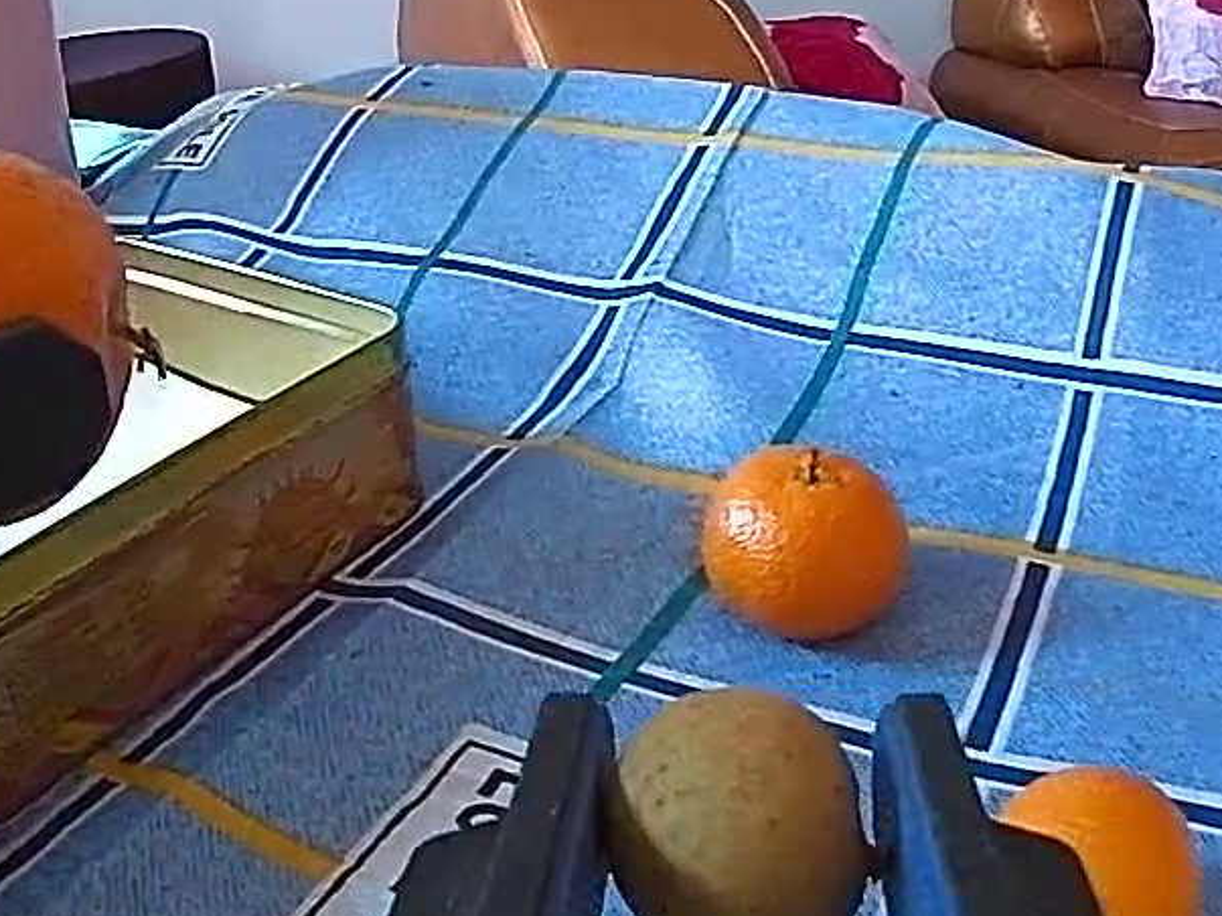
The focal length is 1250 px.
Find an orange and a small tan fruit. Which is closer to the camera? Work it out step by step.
Orange: at (801, 548), depth: about 26.5 cm
Small tan fruit: at (734, 840), depth: about 10.1 cm
Compare the depths: 10.1 < 26.5
Answer: small tan fruit
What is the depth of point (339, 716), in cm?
24.5
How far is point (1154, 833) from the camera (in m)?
0.182
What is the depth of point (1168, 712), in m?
0.252
